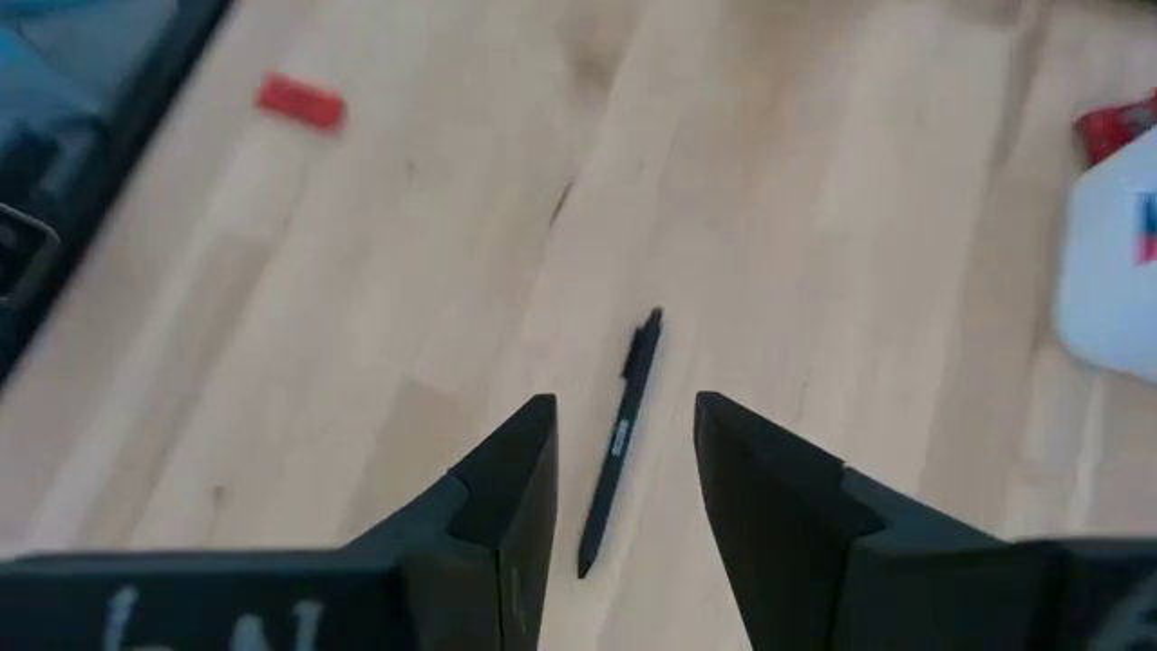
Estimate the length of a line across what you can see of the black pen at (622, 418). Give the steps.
Actual size ≈ 14.6 cm
Edge pixels: (579, 577), (653, 309)
Size in the image = sqrt((653 - 579)^2 + (577 - 309)^2) = 278 px
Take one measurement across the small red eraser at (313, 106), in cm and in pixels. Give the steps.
Actual size ≈ 5.2 cm
Edge pixels: (262, 88), (344, 117)
Size in the image = sqrt((344 - 262)^2 + (117 - 88)^2) = 87 px
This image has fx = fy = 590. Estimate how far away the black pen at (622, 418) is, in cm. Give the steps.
Depth = focal length * actual size / size in the image = 590 * 14.6 / 278 = 31.0 cm
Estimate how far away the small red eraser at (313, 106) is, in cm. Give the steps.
Depth = focal length * actual size / size in the image = 590 * 5.2 / 87 = 35.3 cm
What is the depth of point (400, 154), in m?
0.343
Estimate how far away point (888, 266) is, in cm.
34.6
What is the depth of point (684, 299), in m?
0.333
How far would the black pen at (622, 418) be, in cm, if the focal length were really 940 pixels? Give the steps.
Depth = focal length * actual size / size in the image = 940 * 14.6 / 278 = 49.4 cm
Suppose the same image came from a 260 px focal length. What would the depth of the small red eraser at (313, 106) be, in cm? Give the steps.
Depth = focal length * actual size / size in the image = 260 * 5.2 / 87 = 15.5 cm
